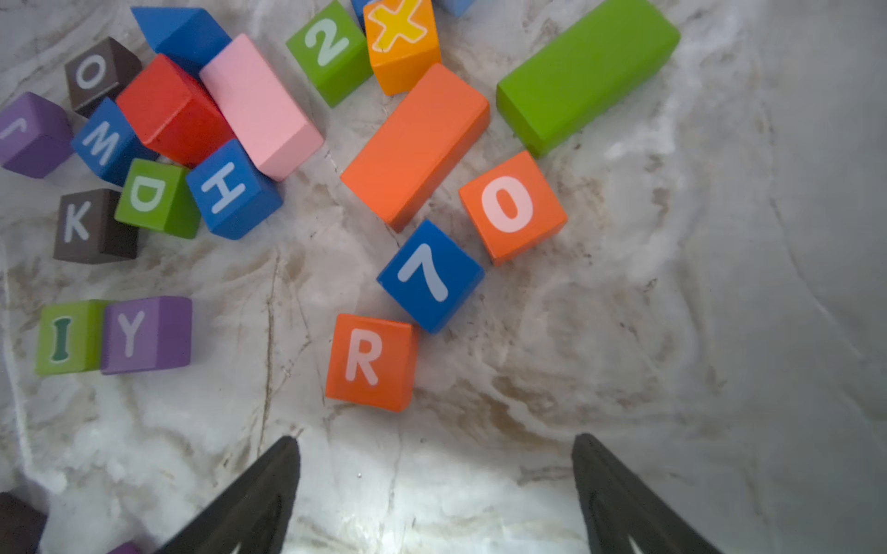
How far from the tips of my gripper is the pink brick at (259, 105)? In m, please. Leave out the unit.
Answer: 0.149
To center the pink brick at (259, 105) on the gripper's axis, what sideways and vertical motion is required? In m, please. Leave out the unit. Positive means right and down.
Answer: (-0.079, -0.089)
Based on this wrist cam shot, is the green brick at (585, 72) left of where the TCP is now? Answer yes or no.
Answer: No.
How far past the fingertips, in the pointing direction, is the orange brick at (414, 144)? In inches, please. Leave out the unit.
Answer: 2.6
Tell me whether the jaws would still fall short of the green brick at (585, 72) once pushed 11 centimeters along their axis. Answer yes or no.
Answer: No.
